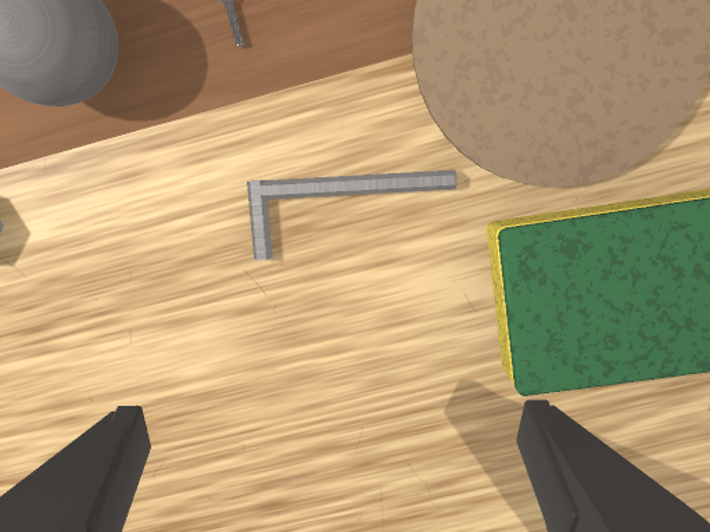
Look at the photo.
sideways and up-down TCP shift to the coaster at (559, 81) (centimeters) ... 8 to the right, then 6 up
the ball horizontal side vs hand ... left
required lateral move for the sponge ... right
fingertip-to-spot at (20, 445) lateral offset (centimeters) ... 13 to the left
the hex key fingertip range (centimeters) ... 10
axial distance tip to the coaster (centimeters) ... 10
